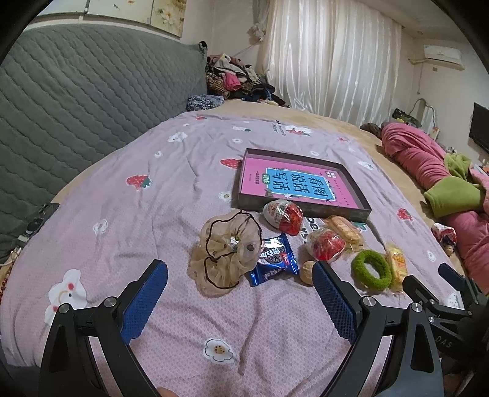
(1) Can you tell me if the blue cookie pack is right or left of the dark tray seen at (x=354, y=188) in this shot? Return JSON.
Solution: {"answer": "left"}
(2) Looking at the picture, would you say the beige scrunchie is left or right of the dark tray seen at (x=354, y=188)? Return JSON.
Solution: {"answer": "left"}
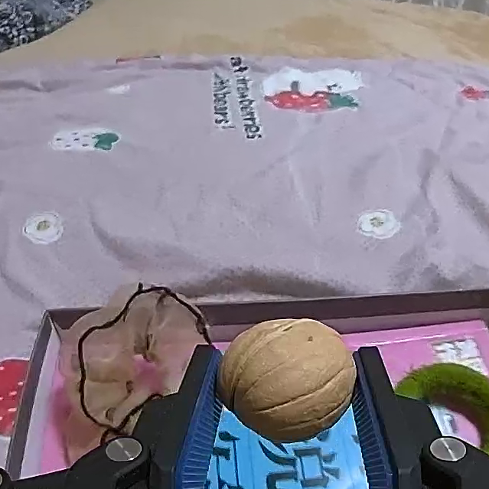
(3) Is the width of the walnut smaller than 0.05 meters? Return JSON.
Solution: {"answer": true}
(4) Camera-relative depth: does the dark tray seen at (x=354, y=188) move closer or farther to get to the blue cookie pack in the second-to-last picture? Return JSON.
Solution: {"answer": "closer"}
